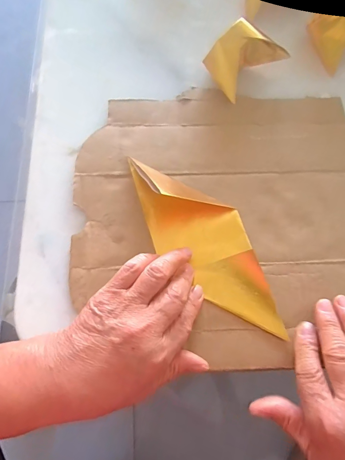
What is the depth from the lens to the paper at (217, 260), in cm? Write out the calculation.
Edges: (134, 184), (286, 330)
Real span across the view ≈ 19.8 cm
Apparent span = √((286 - 134)² + (330 - 184)²) = 211 px
Focal length ≈ 330 px
Depth = focal length · real span / apparent span = 330 · 19.8 / 211 = 31.0 cm
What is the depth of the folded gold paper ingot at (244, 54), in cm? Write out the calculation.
Edges: (215, 84), (269, 38)
Real span across the view ≈ 7.5 cm
Apparent span = √((269 - 215)² + (84 - 38)²) = 71 px
Depth = focal length · real span / apparent span = 330 · 7.5 / 71 = 34.9 cm
